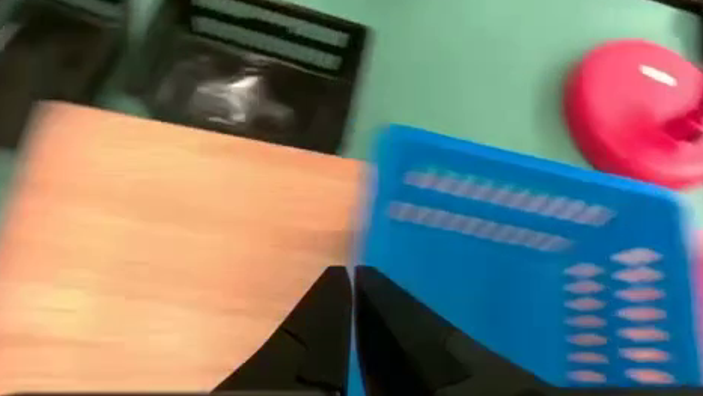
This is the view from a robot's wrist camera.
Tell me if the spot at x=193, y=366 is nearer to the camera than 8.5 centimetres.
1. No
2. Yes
1.
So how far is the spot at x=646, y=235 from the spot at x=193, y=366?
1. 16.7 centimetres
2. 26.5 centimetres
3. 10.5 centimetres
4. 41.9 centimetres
1.
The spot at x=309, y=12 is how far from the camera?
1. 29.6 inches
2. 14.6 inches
2.
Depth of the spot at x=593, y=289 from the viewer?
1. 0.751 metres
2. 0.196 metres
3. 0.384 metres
2.
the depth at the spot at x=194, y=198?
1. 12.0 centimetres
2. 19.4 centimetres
2.
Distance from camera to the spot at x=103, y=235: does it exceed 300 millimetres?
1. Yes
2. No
2.
